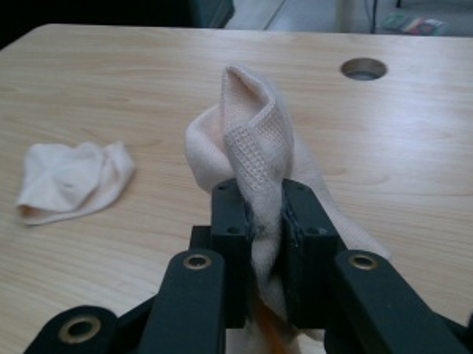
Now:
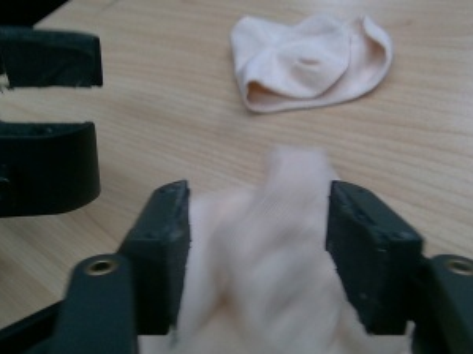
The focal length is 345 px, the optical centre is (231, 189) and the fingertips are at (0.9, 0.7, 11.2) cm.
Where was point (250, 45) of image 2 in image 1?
[35, 168]
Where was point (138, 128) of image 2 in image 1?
out of view
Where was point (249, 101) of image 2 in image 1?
[25, 217]
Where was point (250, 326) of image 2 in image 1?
out of view
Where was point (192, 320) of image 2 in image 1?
out of view
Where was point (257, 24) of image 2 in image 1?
[43, 150]
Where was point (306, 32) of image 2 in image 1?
[76, 157]
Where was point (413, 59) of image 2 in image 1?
[149, 173]
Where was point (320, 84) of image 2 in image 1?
[75, 201]
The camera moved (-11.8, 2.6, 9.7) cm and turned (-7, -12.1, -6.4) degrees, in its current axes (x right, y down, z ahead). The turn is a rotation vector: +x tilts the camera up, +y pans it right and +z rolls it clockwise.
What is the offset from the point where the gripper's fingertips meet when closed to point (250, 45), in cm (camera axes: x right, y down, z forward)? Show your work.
In image 1: (35, 168)
Lens distortion: small
With the camera's turn undone = (35, 168) rotated by (7, 12.1, 6.4) degrees = (125, 112)
Shift in x = 125 − 250 = -125 px
Pixels from centre = 125 − 231 = -106 px
Depth = (focal length × move right − pixels from centre × move ahead) ÷ shift = (345 × (-11.8) − (-106) × 9.7) ÷ (-125) = (-4071 − (-1028.2)) ÷ (-125) = -3042.8 ÷ (-125) = 24.3 cm
Right of the camera = (x − centre x) × depth ÷ focal length = (250 − 231) × 24.3 ÷ 345 = 1.3 cm
Down from the camera = (y − centre y) × depth ÷ focal length = (45 − 189) × 24.3 ÷ 345 = -10.1 cm
From the fingertips = (right, down, depth) − fingertips = (1.3, -10.1, 24.3) − (0.9, 0.7, 11.2) = (0.4, -10.8, 13.1) cm
If I closed now, would that point be between the fingertips? no
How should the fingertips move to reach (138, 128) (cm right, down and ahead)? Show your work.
In image 1: out of view, so can't triangulate
Depth by eye ≈ 23.5 cm
Right of the camera = (x − centre x) × depth ÷ focal length = (138 − 231) × 23.5 ÷ 345 = -6.3 cm
Down from the camera = (y − centre y) × depth ÷ focal length = (128 − 189) × 23.5 ÷ 345 = -4.2 cm
From the fingertips = (right, down, depth) − fingertips = (-6.3, -4.2, 23.5) − (0.9, 0.7, 11.2) = (-7.2, -4.9, 12.3) cm
If I closed now, would that point be between the fingertips? no
